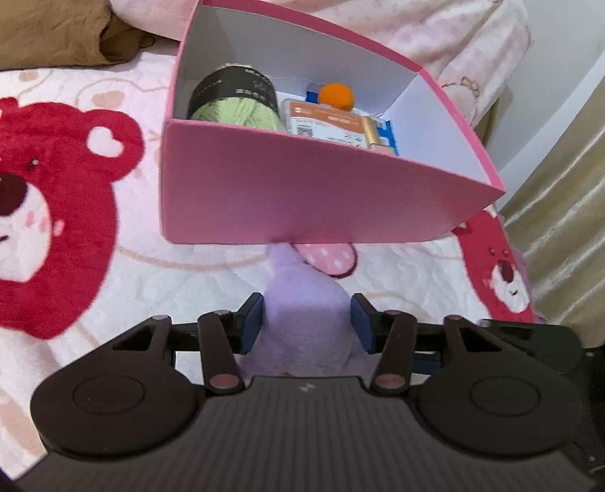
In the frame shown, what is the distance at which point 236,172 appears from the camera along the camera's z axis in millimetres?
122

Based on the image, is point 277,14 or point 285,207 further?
point 277,14

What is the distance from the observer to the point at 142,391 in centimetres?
5.1

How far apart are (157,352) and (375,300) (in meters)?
0.178

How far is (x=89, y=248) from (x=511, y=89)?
3.023 feet

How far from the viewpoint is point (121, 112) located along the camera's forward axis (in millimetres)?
196

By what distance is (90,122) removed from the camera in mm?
175

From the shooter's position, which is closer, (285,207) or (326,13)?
(285,207)

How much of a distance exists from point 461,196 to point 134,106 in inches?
11.69

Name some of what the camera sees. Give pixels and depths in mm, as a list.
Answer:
- fuzzy orange ball (335, 97): 266 mm
- pink box (295, 197): 152 mm
- bedspread (170, 273): 160 mm
- soft lilac plush toy (306, 314): 147 mm
- flat orange-and-white packet (321, 121): 240 mm

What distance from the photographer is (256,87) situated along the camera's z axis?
17.1 cm

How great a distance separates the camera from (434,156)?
0.297 m

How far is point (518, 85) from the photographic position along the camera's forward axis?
53.9 cm

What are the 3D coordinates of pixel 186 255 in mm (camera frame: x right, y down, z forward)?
(-77, 12, 171)

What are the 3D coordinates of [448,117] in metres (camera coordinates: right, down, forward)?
(0.163, -0.136, 0.275)

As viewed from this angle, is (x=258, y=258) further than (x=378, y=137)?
No

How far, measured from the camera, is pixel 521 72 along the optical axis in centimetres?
50.4

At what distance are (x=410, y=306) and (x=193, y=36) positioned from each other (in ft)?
1.052
